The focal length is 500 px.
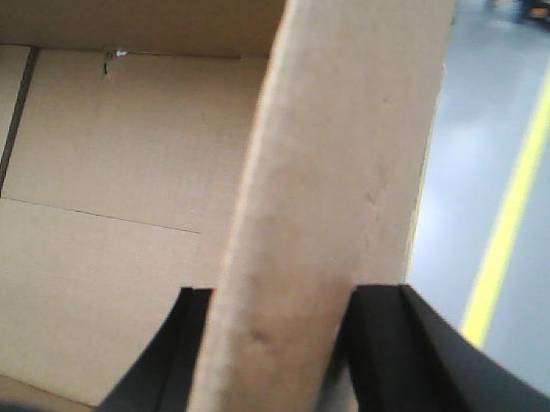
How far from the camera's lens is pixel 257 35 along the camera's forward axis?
31.0cm

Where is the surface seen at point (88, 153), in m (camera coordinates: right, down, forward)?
(-0.142, -0.040, 0.395)

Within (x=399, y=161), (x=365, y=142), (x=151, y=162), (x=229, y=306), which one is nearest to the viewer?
(x=229, y=306)

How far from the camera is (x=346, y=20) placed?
0.097 metres

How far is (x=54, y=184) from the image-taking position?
405 millimetres

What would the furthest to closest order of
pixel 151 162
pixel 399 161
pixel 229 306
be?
pixel 151 162
pixel 399 161
pixel 229 306

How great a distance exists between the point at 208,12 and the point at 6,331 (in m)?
0.279

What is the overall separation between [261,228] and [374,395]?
0.031 m

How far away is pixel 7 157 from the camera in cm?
42.9

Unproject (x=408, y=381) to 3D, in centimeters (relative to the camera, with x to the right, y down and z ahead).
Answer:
(2.1, 2.7, 8.1)

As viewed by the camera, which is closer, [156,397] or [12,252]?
[156,397]

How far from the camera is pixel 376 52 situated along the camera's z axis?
0.116 meters

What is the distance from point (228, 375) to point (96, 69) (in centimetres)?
38.0

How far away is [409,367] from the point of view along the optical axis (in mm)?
84

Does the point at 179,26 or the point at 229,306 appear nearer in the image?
the point at 229,306

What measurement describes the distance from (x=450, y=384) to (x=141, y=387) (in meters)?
0.046

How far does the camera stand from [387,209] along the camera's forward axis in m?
0.152

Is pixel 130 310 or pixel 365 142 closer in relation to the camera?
pixel 365 142

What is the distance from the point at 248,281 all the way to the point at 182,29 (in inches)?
10.88

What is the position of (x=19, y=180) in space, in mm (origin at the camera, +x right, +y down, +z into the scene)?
(-203, -21, 419)

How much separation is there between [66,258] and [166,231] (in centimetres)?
8.3

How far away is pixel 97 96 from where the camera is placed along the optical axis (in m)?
0.402

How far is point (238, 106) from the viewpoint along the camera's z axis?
354 mm
